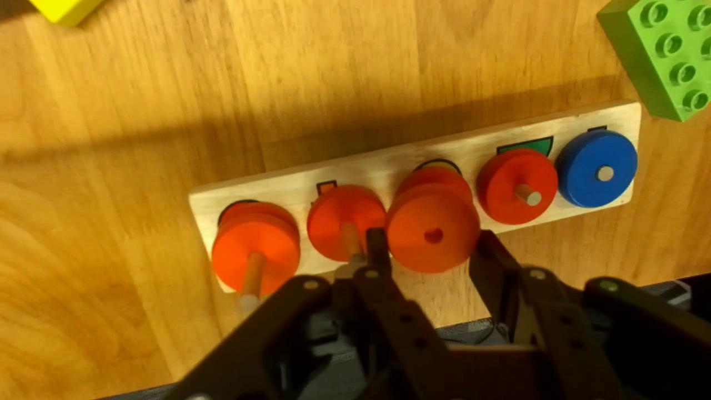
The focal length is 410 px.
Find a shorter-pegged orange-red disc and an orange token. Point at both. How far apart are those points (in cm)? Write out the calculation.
Shorter-pegged orange-red disc: at (349, 204), depth ≈ 17.4 cm
Orange token: at (258, 229), depth ≈ 16.3 cm
Difference across the image ≈ 3.8 cm
Depth difference = 17.4 − 16.3 = 1.1 cm
Straight-line distance = √(difference across the image² + depth difference²) = √(3.8² + 1.1²) = 4.0 cm
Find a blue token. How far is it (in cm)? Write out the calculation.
Location: (596, 163)
Edges: (558, 173), (637, 163)
Span in pixels = √((637 − 558)² + (173 − 163)²) = 80 px
True span ≈ 3.5 cm
Distance = focal length × true span / span in pixels = 410 × 3.5 / 80 = 17.9 cm
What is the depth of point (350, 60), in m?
0.175
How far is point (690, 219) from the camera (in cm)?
23.4
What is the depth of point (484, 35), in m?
0.179
